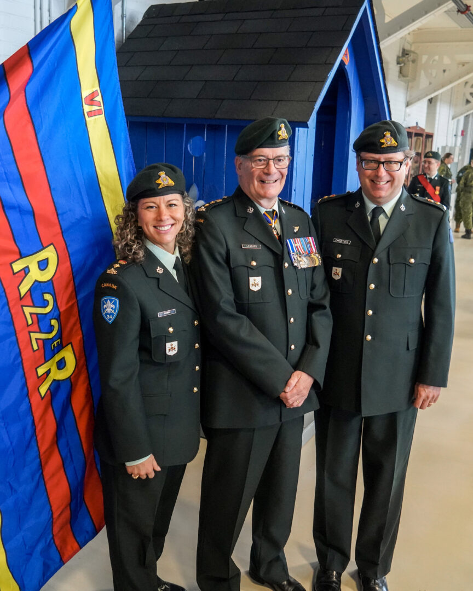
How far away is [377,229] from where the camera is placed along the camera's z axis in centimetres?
198

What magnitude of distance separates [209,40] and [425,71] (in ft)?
23.8

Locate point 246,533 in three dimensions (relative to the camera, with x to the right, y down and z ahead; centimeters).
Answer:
(4, 104, 248)

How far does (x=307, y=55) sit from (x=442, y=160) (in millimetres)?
8491

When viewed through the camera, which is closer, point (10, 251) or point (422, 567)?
point (10, 251)

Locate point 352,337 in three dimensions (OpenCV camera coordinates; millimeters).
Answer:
(411, 150, 2012)

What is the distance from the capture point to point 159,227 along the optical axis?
1.73 m

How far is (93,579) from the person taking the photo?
2.16 metres

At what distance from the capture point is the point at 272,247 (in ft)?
6.19

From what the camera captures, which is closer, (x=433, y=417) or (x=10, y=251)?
(x=10, y=251)

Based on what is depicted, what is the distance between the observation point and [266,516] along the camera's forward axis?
6.79 feet

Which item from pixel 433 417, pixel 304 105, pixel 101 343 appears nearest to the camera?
pixel 101 343

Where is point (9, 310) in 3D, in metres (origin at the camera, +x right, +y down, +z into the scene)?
(-0.69, 0.05, 1.72)

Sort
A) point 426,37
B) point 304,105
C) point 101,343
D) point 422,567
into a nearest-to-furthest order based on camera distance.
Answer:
point 101,343 < point 422,567 < point 304,105 < point 426,37

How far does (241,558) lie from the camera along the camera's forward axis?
2320 millimetres

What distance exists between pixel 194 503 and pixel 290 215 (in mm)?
1496

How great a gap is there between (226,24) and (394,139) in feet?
7.33

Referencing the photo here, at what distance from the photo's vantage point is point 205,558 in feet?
6.57

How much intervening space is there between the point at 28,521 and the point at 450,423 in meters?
2.65

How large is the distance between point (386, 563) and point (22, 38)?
2.97m

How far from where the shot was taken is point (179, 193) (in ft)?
5.85

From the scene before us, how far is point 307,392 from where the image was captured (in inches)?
75.7

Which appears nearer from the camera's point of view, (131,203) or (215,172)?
(131,203)
